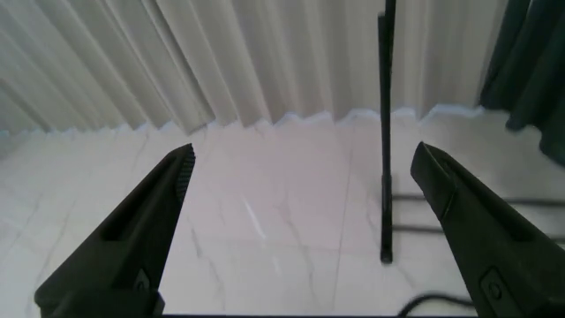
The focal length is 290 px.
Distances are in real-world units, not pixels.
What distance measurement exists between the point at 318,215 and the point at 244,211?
0.327 m

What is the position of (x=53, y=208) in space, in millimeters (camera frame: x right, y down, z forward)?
(-1286, 265, 1594)

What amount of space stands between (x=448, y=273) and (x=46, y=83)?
2481 millimetres

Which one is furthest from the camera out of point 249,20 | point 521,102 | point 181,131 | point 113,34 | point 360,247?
point 181,131

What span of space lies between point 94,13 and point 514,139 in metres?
2.062

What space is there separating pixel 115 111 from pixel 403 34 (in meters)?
1.827

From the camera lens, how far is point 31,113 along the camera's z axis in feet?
7.036

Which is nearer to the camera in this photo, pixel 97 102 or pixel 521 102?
pixel 521 102

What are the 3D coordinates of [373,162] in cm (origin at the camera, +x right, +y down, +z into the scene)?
(42.2, 0.9, 130.0)

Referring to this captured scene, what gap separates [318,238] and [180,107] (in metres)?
1.146

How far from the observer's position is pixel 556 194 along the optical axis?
3.268ft

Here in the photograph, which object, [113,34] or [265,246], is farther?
[113,34]

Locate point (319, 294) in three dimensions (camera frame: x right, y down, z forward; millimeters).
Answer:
(127, 444, 947)

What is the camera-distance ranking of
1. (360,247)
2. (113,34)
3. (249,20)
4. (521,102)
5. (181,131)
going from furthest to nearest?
(181,131)
(113,34)
(249,20)
(360,247)
(521,102)

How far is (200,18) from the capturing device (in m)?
1.294

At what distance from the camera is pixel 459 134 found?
1.295 m

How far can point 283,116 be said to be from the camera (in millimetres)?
1667

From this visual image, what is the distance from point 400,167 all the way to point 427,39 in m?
0.544

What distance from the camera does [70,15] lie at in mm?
1480

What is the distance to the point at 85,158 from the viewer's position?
1.877 metres

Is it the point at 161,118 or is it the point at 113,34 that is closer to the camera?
the point at 113,34

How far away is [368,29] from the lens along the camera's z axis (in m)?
1.233

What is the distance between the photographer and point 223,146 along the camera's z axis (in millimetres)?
1617
